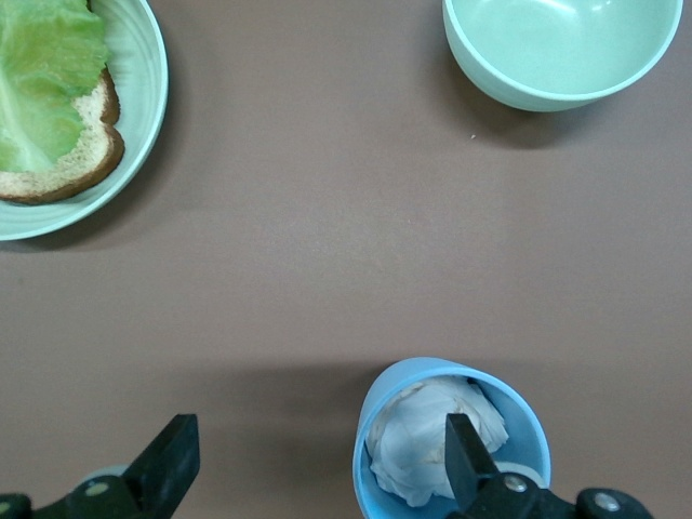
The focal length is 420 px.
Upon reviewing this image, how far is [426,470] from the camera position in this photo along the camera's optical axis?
198 mm

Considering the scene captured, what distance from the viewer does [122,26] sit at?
27.9 cm

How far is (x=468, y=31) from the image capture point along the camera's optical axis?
0.265m

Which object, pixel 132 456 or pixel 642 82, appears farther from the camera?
pixel 642 82

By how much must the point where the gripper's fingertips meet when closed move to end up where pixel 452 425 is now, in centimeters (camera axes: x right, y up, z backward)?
(4.4, 0.9, 2.6)

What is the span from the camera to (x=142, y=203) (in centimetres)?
27.5

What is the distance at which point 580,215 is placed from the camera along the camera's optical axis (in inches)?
10.85

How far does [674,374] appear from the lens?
0.878 ft

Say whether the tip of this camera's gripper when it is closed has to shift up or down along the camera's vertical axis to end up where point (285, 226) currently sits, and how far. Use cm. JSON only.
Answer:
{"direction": "up", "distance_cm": 8.7}

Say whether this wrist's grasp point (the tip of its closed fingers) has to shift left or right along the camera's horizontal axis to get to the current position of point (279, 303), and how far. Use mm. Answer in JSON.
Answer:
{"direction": "left", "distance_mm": 35}

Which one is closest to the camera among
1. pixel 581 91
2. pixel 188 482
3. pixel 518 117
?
pixel 188 482

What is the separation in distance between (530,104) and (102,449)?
0.333 meters

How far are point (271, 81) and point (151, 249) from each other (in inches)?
5.42

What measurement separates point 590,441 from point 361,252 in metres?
0.189

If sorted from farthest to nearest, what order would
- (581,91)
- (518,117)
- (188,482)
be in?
(518,117) → (581,91) → (188,482)

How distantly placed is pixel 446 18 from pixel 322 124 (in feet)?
0.317

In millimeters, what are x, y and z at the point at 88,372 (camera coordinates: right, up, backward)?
(-168, -69, -266)

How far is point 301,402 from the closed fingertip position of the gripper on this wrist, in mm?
106

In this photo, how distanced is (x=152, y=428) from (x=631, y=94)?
1.268 feet

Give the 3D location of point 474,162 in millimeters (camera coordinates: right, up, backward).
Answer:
(83, 68, -278)

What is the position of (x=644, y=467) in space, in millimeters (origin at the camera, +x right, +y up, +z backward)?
(187, -129, -263)

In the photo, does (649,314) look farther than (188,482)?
Yes

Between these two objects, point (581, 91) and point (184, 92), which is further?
point (184, 92)

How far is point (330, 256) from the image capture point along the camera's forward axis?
0.896 feet

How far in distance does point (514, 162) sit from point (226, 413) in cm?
24.9

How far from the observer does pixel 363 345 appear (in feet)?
0.881

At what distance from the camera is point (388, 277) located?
0.272 metres
